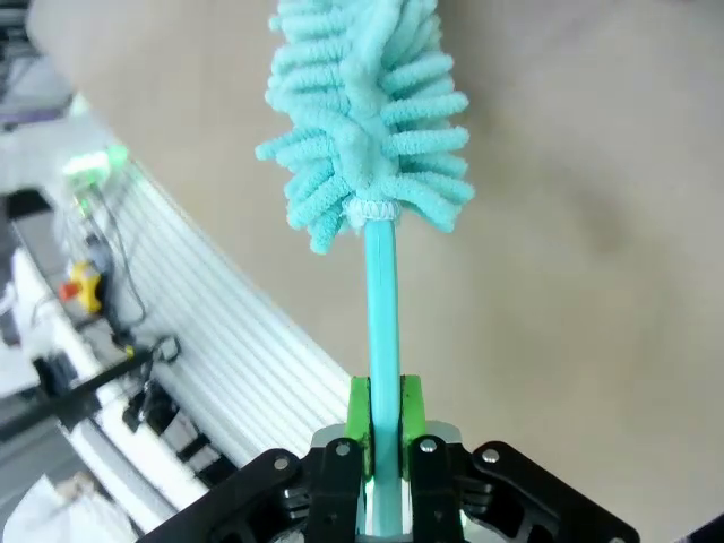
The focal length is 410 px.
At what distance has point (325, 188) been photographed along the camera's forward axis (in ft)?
0.412

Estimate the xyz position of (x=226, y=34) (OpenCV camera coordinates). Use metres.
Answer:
(-0.118, -0.216, 0.301)

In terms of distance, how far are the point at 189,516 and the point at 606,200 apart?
0.878ft

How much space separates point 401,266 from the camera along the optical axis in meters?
0.303

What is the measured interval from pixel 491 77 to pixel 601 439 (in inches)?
11.16

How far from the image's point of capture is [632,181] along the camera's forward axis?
0.703 ft

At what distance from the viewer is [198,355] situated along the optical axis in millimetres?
670

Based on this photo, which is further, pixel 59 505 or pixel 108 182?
pixel 59 505

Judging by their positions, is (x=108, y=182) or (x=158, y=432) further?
(x=158, y=432)

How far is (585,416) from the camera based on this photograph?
10.79 inches

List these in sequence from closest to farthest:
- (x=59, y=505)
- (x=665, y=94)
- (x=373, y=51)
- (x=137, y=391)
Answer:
1. (x=373, y=51)
2. (x=665, y=94)
3. (x=137, y=391)
4. (x=59, y=505)

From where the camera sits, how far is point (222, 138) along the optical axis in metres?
0.336

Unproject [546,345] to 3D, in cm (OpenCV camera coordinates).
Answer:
(13.4, 4.7, 27.3)

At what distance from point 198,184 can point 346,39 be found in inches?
11.18

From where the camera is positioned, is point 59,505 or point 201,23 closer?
point 201,23

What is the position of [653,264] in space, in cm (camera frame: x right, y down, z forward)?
(19.3, -1.1, 22.2)

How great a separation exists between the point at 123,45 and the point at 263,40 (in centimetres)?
21.4

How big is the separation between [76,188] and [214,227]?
43.0cm

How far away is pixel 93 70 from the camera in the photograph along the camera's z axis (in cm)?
39.1

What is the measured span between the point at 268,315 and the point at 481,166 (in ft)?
1.299

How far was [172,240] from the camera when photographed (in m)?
0.612

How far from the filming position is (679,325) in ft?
0.732

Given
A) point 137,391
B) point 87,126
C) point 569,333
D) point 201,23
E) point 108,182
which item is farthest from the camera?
point 137,391
